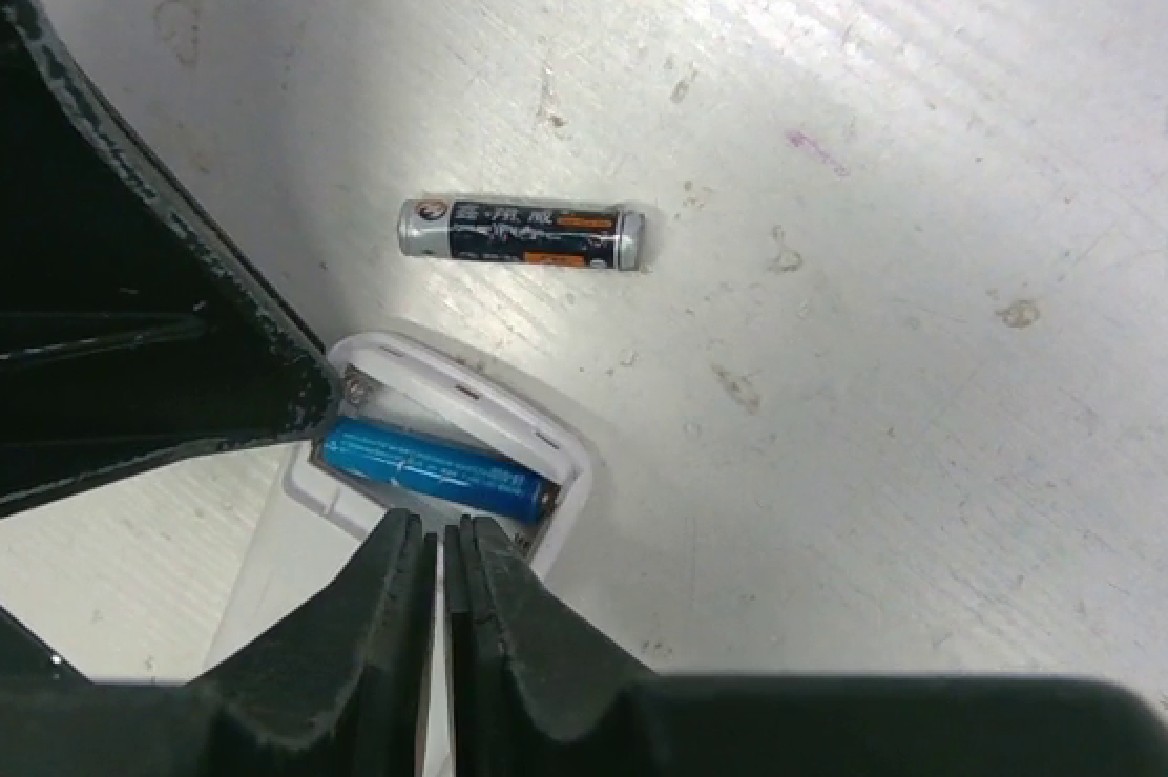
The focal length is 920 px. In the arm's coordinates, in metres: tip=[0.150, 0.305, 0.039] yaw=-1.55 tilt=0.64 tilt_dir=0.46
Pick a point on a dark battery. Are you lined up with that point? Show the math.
Dark battery: pixel (452, 227)
Going straight down, the gripper lands at: (466, 489)
Gap right in the image: about -0.004 m
Gap up in the image: about 0.046 m
Image right, in the arm's axes = (cos(yaw), sin(yaw)) = (cos(-1.55), sin(-1.55)) = (0.021, -1.000)
Image up, in the arm's axes = (-sin(yaw), cos(yaw)) = (1.000, 0.021)
Move = gap right * image right + gap up * image up = -0.004 * (0.021, -1.000) + 0.046 * (1.000, 0.021) = (0.046, 0.005) m
Goal = tip + move = (0.150, 0.305) + (0.046, 0.005) = (0.196, 0.310) m
Distance to move = sqrt(0.046^2 + 0.005^2) = 0.046 m
Lined up (within 0.02 m)? 0.046 >= 0.02, so no
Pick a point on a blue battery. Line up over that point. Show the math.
Blue battery: pixel (379, 452)
Going straight down, the gripper lands at: (466, 489)
Gap right in the image: about -0.016 m
Gap up in the image: about 0.005 m
Image right, in the arm's axes = (cos(yaw), sin(yaw)) = (cos(-1.55), sin(-1.55)) = (0.021, -1.000)
Image up, in the arm's axes = (-sin(yaw), cos(yaw)) = (1.000, 0.021)
Move = gap right * image right + gap up * image up = -0.016 * (0.021, -1.000) + 0.005 * (1.000, 0.021) = (0.005, 0.016) m
Goal = tip + move = (0.150, 0.305) + (0.005, 0.016) = (0.155, 0.321) m
Distance to move = sqrt(0.005^2 + 0.016^2) = 0.017 m
Lined up already (within 0.02 m)? 0.017 < 0.02, so yes
